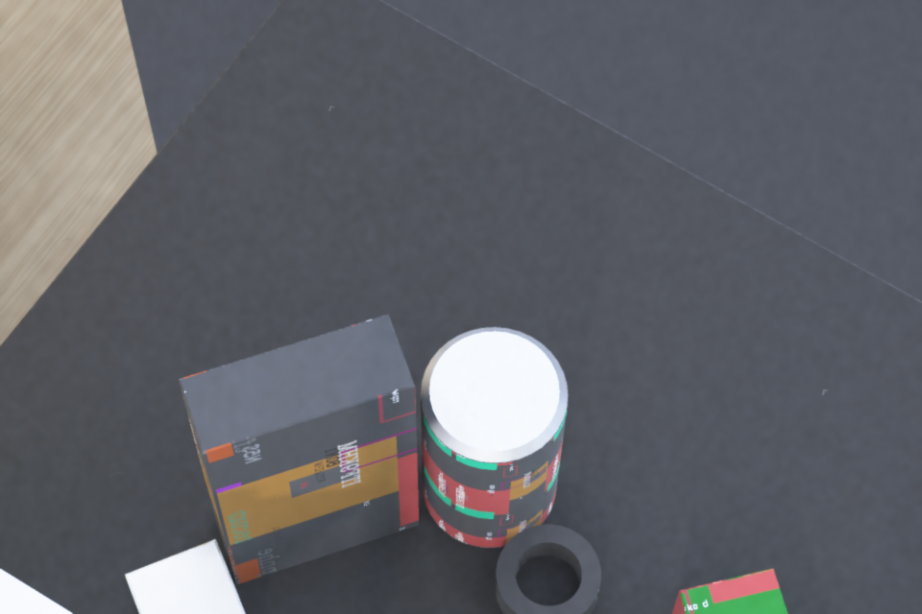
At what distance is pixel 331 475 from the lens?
39.46 inches

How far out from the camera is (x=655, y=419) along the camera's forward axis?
1126 millimetres

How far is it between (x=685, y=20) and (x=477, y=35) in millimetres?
201

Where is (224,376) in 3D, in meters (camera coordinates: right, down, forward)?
(-0.100, 0.029, 0.945)

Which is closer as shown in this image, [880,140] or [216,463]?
[216,463]

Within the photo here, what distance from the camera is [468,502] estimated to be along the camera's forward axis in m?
1.040

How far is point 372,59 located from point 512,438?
305mm

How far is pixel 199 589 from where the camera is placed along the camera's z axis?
1039mm

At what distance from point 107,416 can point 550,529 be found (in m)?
0.232

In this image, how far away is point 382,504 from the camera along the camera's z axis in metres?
1.057

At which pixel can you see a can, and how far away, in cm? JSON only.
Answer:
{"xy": [492, 435], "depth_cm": 99.0}

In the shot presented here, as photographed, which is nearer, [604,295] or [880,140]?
[604,295]

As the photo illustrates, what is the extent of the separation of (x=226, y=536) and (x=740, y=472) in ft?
0.864

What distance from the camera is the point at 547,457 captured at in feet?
3.323

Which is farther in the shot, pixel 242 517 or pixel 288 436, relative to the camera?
pixel 242 517

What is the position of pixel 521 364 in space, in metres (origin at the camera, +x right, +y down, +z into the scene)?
(0.027, 0.026, 1.005)

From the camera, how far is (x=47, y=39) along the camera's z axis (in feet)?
4.601

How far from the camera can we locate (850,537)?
3.609ft
